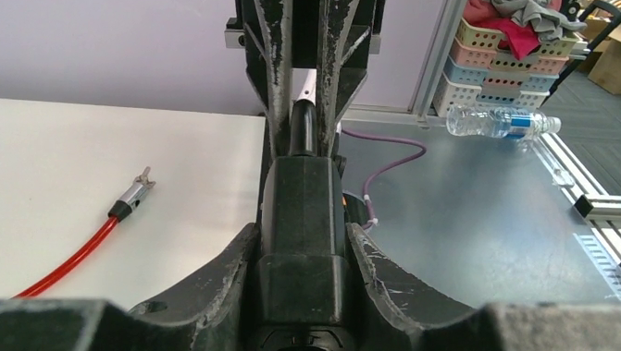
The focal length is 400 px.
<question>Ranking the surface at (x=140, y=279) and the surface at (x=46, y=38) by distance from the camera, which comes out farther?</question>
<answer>the surface at (x=46, y=38)</answer>
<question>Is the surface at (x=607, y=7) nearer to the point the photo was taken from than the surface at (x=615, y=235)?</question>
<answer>no</answer>
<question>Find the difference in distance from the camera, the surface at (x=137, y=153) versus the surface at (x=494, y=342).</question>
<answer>60.0 centimetres</answer>
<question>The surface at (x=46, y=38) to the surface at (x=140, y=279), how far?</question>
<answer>50.1 centimetres</answer>
